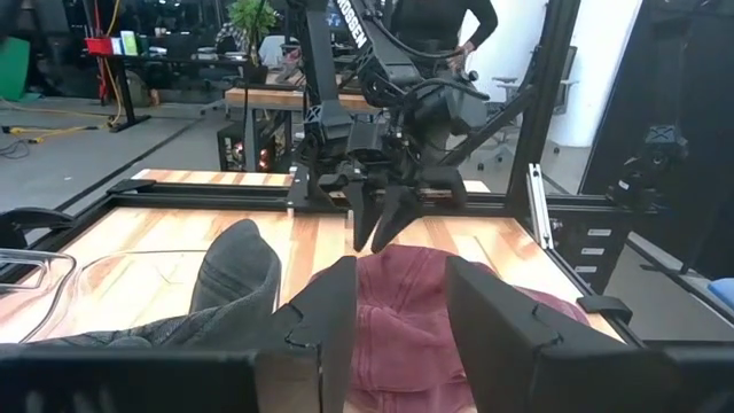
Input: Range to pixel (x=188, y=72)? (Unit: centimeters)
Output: 455.3 centimeters, roughly.
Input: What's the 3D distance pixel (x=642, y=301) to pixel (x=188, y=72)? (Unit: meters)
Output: It comes to 5.001 meters.
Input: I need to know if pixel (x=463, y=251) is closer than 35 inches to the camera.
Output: Yes.
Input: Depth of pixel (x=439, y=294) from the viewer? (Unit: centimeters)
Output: Around 39.7 centimeters.
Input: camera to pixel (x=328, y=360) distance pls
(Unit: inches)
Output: Roughly 2.6 inches from the viewpoint.
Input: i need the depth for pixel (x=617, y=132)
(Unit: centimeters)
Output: It's roughly 270.9 centimeters from the lens.
